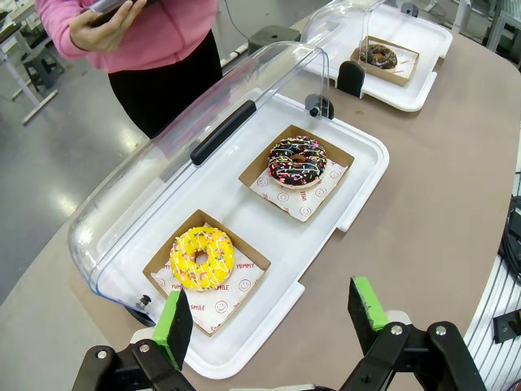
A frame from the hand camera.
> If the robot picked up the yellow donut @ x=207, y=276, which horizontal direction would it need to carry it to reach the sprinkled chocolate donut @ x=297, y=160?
right
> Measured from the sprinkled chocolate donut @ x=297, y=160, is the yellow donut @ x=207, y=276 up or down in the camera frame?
down
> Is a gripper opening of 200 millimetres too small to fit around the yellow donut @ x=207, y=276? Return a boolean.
False
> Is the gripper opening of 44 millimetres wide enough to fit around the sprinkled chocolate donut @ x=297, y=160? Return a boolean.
False
